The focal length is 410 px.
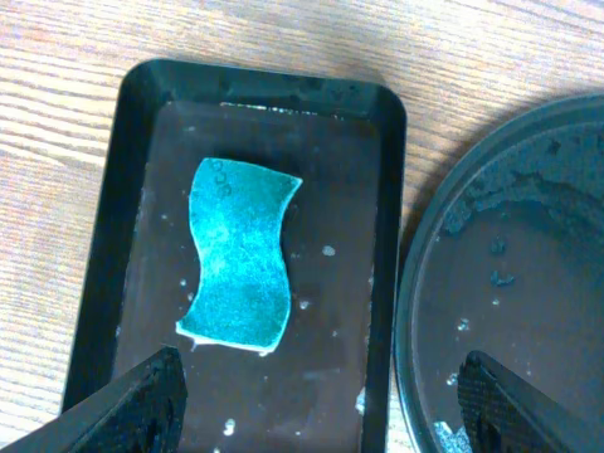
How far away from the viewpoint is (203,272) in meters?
0.263

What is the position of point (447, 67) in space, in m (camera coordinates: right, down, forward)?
(0.115, -0.126, 0.316)

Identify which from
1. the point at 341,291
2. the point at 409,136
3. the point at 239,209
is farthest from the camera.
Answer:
the point at 409,136

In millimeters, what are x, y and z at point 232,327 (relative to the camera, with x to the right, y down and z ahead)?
(-42, 62, 252)

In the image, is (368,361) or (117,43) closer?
(368,361)

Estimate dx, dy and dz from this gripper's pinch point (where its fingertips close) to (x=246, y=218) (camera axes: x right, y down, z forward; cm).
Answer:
(-3.9, -3.9, 16.6)

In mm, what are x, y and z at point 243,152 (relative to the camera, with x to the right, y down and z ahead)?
(-42, -54, 300)

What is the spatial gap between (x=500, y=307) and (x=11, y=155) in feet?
1.197

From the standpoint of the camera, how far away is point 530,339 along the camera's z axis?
0.279m

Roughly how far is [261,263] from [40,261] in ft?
0.512

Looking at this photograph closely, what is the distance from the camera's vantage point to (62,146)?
30.2 centimetres

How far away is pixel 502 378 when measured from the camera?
7.6 cm

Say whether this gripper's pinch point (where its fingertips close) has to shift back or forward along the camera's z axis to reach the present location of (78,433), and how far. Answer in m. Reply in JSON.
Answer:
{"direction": "back", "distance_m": 0.035}

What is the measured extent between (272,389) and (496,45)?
0.313m

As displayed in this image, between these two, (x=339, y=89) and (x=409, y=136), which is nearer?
(x=339, y=89)

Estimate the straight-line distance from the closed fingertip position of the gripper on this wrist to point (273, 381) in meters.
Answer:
0.194

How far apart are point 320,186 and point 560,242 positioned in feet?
0.598

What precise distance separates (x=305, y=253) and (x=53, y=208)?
18.0cm

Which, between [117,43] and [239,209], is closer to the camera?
[239,209]

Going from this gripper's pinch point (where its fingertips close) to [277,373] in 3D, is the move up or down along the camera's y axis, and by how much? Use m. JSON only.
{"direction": "down", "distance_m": 0.065}

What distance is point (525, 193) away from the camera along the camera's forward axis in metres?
0.296

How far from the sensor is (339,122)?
0.304 metres

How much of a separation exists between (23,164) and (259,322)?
207mm

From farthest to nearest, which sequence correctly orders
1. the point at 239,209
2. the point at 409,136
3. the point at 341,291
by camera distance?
the point at 409,136 > the point at 341,291 > the point at 239,209

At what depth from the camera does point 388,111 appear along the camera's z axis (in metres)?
0.282

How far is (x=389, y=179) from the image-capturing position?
0.288m

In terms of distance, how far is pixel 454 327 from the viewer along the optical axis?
27.9 cm
